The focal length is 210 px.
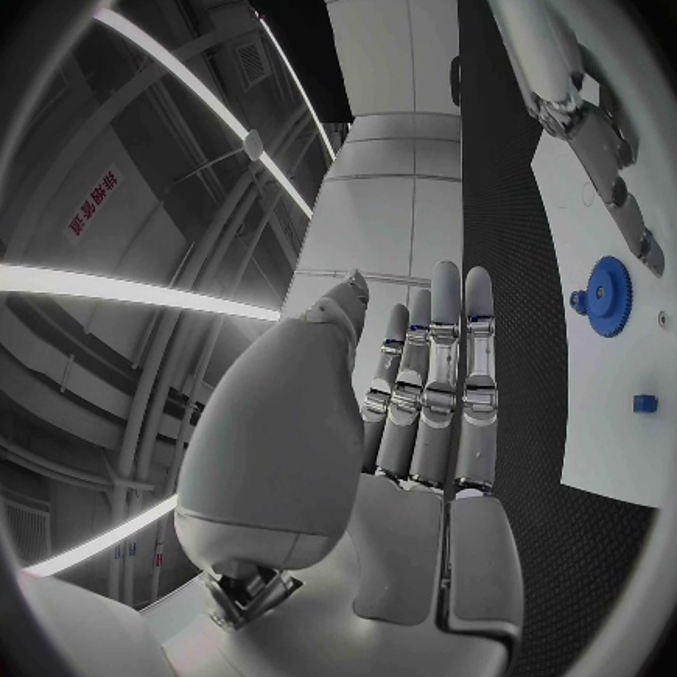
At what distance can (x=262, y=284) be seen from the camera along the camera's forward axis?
3.123 m

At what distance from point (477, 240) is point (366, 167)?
1.699m

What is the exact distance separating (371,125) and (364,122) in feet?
0.492

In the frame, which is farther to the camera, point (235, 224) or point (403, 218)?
point (235, 224)

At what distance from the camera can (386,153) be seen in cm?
176.7

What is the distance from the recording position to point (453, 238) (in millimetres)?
1202

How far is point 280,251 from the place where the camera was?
10.531 feet

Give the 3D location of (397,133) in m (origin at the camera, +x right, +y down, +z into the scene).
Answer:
(0.667, -1.847, 1.917)

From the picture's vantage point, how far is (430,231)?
126.5 cm

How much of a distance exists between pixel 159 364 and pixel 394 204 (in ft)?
7.100

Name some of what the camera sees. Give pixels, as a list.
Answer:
- blue gear (606, 294)

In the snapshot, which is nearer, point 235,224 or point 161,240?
point 161,240

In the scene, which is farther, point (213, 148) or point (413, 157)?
point (213, 148)

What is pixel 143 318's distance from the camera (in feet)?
4.491

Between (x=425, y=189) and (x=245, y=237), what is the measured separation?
6.552ft

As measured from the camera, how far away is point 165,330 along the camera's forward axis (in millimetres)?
1448

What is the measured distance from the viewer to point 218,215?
186.9cm

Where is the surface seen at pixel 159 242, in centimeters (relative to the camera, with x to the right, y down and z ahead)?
(-159.7, -71.4, 142.2)
